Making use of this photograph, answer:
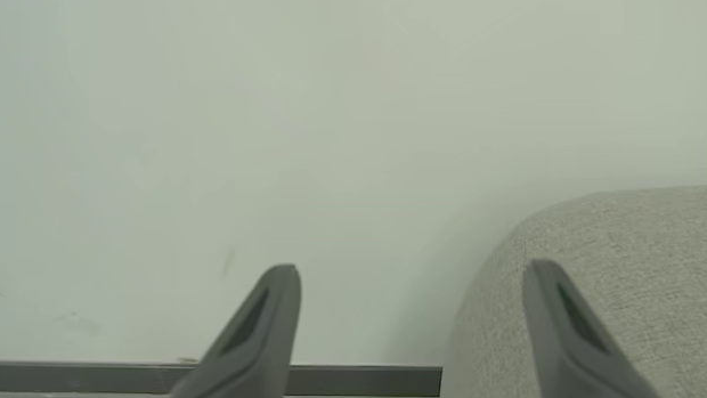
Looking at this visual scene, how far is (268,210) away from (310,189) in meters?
0.044

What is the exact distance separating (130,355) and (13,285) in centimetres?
13.6

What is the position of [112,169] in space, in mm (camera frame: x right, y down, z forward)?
(-201, -24, 489)

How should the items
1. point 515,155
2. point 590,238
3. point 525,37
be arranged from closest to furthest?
point 590,238 → point 525,37 → point 515,155

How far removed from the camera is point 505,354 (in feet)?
0.882

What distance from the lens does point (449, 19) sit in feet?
1.298

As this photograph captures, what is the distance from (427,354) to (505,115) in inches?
10.88

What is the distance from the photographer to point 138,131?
0.467m

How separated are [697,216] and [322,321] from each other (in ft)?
1.211

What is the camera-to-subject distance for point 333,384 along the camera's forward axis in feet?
2.014

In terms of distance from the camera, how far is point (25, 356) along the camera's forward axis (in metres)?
0.630

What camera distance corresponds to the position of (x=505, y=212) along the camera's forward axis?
1.565 ft

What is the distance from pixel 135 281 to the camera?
55.7cm

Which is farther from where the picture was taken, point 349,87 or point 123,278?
point 123,278

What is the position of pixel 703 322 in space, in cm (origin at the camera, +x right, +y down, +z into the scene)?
(14.5, 5.0, 22.1)

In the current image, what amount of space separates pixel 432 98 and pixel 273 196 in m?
0.160

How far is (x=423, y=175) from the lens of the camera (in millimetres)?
466

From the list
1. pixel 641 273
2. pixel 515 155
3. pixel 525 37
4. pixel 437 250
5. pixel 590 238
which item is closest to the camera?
pixel 641 273

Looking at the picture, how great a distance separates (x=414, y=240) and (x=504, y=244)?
173 millimetres

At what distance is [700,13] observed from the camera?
37.3cm

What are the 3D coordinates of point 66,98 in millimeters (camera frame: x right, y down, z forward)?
(-221, -77, 457)

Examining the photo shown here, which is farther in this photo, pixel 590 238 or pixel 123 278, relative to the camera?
pixel 123 278

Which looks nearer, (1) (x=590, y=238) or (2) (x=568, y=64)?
(1) (x=590, y=238)
